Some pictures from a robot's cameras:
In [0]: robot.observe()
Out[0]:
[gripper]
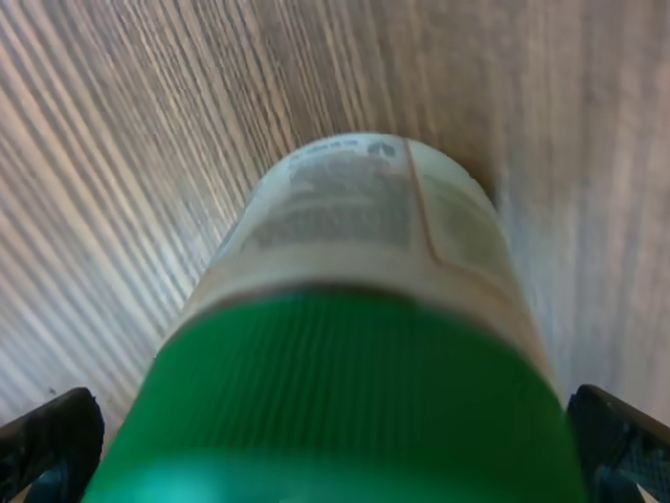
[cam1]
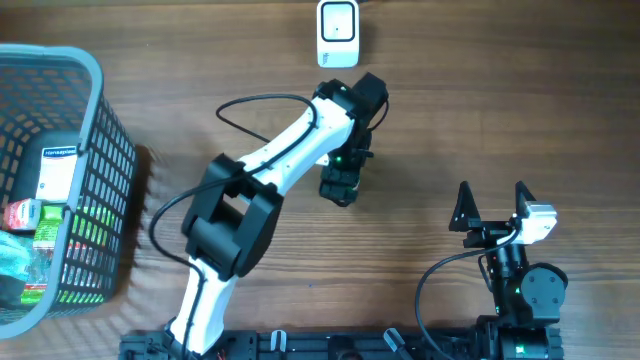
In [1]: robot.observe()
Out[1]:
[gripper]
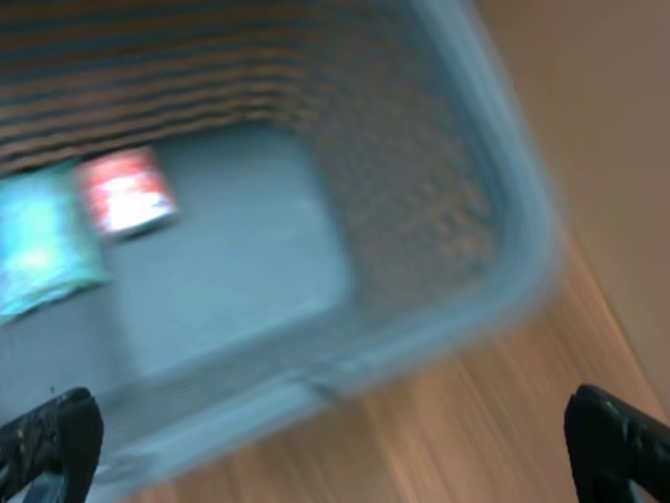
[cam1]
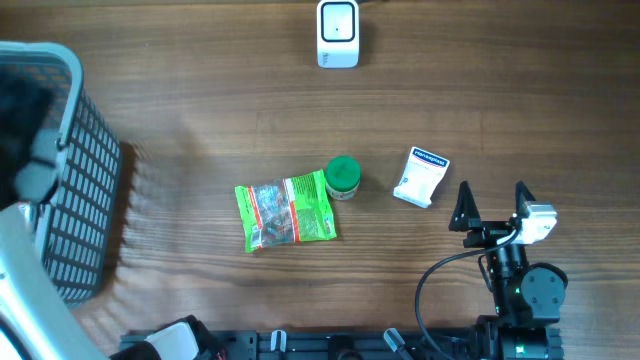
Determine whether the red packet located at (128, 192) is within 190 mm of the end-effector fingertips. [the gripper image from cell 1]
Nope.

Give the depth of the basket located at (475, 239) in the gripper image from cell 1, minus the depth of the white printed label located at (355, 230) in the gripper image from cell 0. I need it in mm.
229

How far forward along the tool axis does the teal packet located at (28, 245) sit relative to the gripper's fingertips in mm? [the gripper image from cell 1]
273

